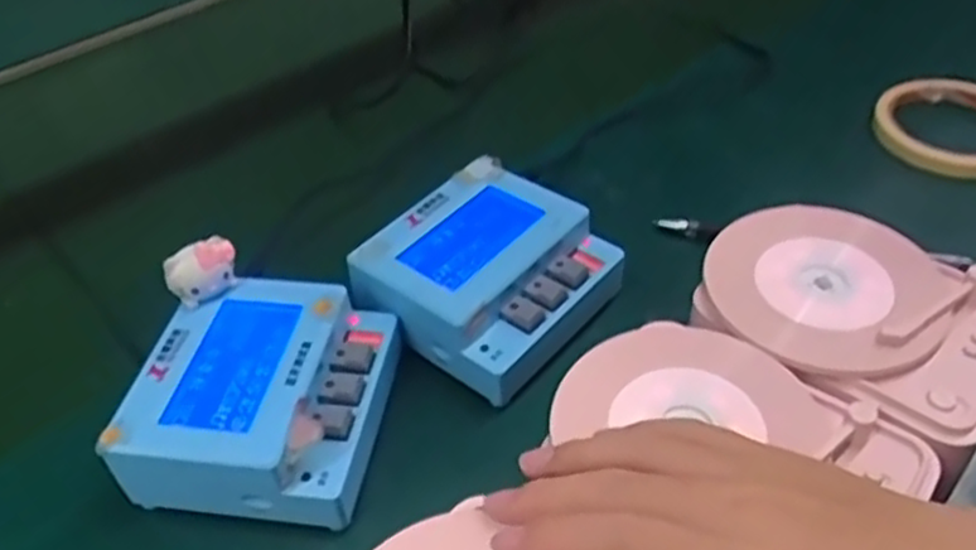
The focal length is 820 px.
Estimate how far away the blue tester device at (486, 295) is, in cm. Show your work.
Edges: (571, 199), (418, 354)
Physical size ≈ 10.8 cm
Size in the image = sqrt((571 - 418)^2 + (354 - 199)^2) = 218 px
Depth = focal length * physical size / size in the image = 820 * 10.8 / 218 = 40.6 cm
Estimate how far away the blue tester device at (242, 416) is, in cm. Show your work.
Edges: (99, 434), (377, 434)
Physical size ≈ 12.4 cm
Size in the image = 377 - 99 = 278 px
Depth = focal length * physical size / size in the image = 820 * 12.4 / 278 = 36.6 cm
